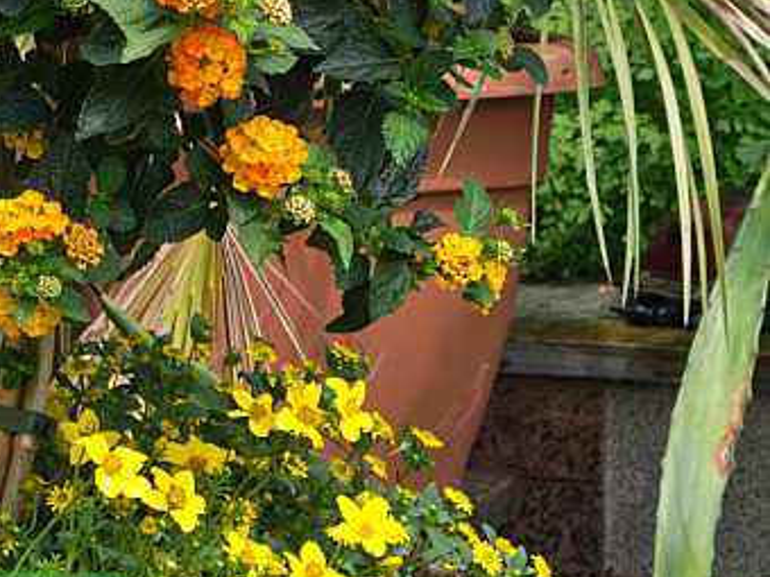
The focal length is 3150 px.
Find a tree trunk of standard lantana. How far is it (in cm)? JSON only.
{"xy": [19, 424], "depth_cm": 155.5}
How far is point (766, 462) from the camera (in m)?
2.302
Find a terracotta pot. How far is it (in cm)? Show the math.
Pixel: (438, 320)
Opposite edges: (377, 408), (553, 41)
Size in pixels = √((553 − 377)² + (408 − 41)²) = 407 px
Real size ≈ 27.3 cm
Distance from the camera = focal length × real size ÷ size in pixels = 3150 × 27.3 ÷ 407 = 211.3 cm
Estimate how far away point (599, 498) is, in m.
2.411
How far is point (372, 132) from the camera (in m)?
1.483
